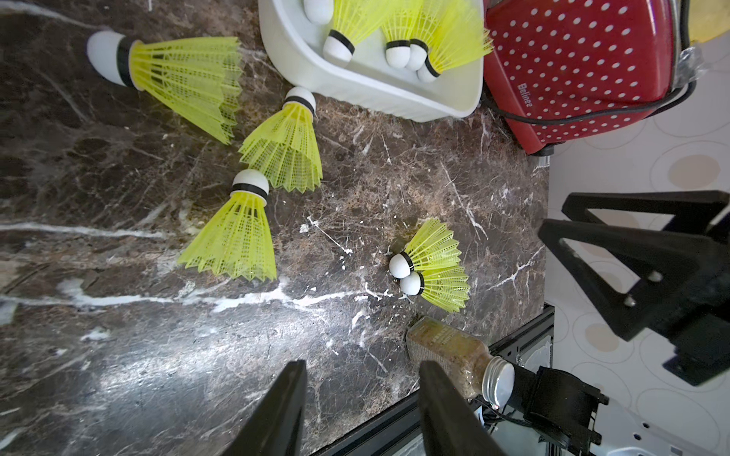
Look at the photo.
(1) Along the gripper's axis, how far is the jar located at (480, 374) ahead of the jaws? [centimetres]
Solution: Counting only the direction the gripper points, the jar located at (480, 374) is ahead of the jaw tips by 10.9 centimetres.
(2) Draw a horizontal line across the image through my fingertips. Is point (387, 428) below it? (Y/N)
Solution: Y.
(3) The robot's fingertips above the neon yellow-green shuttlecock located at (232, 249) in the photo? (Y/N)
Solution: N.
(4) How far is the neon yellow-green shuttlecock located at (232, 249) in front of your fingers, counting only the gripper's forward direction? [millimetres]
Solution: The gripper's remaining advance to be level with the neon yellow-green shuttlecock located at (232, 249) is 76 millimetres.
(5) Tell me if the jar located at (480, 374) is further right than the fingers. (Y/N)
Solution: Y
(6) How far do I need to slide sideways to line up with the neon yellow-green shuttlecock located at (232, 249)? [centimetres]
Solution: Laterally, the neon yellow-green shuttlecock located at (232, 249) lies away from the gripper tips by 8.2 centimetres to the left.
